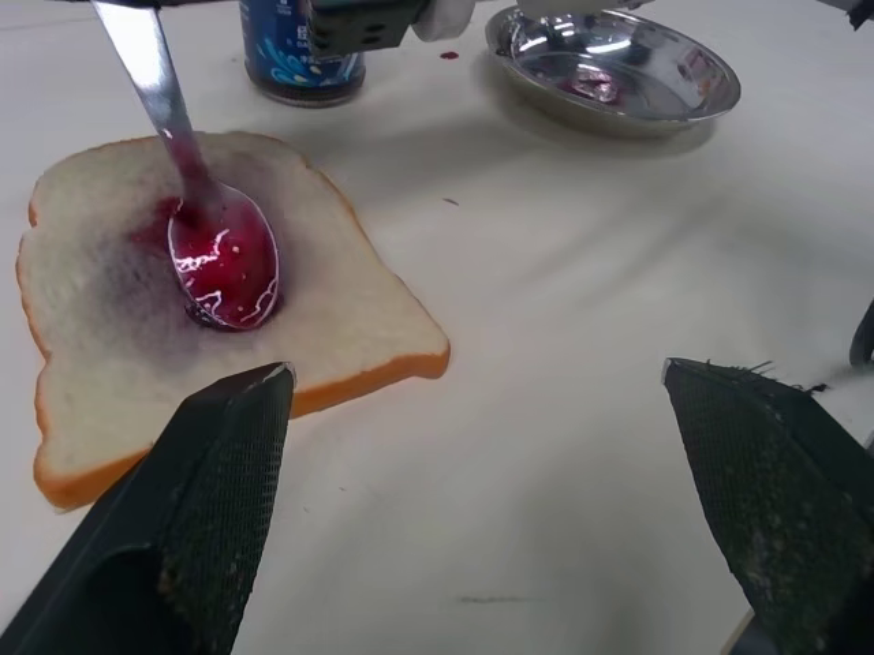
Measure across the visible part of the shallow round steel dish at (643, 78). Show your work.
True span: about 13.7 cm
Edge pixels: (489, 44), (737, 99)
Span in the image = sqrt((737 - 489)^2 + (99 - 44)^2) = 254 px
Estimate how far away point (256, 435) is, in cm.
8.1
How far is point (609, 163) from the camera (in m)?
0.272
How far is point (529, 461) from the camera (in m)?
0.155
